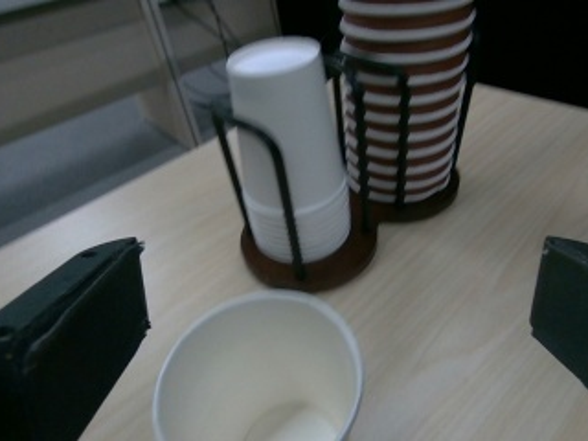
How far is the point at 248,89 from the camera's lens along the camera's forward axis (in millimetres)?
215

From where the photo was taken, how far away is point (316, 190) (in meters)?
0.252

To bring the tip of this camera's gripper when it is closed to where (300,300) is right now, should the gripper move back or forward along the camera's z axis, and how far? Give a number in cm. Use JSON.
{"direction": "forward", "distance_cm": 5.1}

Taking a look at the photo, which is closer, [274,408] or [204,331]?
[204,331]

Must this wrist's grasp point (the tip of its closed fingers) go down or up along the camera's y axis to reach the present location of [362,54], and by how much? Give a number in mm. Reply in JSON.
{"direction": "up", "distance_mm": 115}

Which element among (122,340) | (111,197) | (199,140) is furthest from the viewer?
(199,140)

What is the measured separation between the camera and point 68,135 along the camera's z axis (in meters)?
2.073

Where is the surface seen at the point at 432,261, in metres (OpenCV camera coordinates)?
(0.101, 0.030, 0.285)

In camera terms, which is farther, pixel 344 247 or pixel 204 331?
pixel 344 247

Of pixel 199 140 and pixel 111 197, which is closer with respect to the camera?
pixel 111 197

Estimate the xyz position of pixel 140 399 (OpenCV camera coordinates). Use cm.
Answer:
(-9.1, 10.7, 23.9)

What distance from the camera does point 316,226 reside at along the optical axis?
267 mm

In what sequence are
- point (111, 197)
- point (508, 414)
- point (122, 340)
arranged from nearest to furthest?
point (122, 340), point (508, 414), point (111, 197)

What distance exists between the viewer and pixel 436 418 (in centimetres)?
20.7

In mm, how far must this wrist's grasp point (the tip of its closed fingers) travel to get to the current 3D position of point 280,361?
104

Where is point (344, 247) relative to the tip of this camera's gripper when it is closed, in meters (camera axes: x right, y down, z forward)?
(0.023, 0.013, 0.180)

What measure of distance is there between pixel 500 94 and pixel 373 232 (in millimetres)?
279

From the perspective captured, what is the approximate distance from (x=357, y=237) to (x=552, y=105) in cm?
29.5

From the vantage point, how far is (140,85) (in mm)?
1494

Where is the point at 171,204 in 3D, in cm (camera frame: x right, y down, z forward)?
(-11.6, -1.5, 38.4)

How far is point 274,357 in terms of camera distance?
0.191 m

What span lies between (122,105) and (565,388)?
2436 mm

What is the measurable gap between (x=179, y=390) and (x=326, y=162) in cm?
15.1

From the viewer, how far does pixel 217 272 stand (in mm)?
308

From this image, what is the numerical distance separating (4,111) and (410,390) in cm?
150.5

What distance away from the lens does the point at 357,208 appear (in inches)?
12.68

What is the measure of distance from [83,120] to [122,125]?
0.285m
